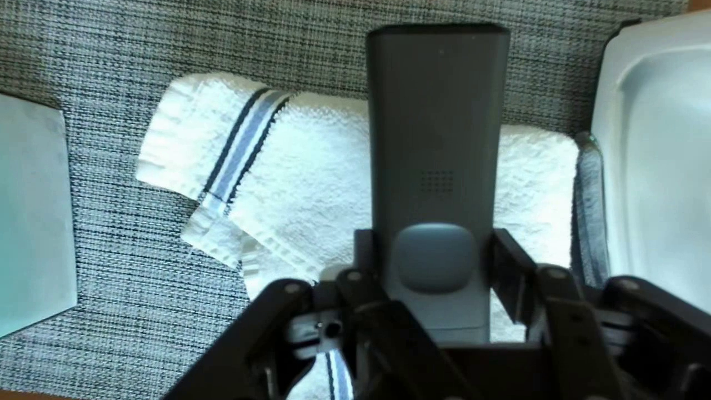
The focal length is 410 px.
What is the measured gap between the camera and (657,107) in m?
0.181

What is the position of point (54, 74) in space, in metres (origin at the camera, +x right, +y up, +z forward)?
(-0.170, 0.071, 0.229)

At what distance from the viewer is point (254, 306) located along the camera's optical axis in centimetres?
10.8

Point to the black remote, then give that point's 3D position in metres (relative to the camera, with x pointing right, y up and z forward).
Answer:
(436, 122), at (0.026, 0.027, 0.137)

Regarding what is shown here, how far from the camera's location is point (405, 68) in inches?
5.21

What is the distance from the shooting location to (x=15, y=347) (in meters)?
0.235

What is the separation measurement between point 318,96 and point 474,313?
11.9 centimetres

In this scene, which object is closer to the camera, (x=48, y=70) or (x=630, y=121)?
(x=630, y=121)

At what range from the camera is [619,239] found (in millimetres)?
200

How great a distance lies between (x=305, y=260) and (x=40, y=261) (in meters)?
0.133

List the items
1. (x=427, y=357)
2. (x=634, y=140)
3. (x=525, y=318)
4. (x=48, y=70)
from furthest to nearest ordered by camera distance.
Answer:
(x=48, y=70), (x=634, y=140), (x=525, y=318), (x=427, y=357)

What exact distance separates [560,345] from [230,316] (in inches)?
7.55

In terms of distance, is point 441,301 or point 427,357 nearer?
point 427,357

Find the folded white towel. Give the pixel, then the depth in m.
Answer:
(311, 150), 0.195 m

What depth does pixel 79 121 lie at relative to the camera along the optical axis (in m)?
0.230

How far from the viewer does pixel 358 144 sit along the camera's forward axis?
7.63 inches

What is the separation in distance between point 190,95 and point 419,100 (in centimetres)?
11.6

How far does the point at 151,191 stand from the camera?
0.232 metres

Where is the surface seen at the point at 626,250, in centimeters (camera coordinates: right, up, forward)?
(13.2, -2.4, 20.0)
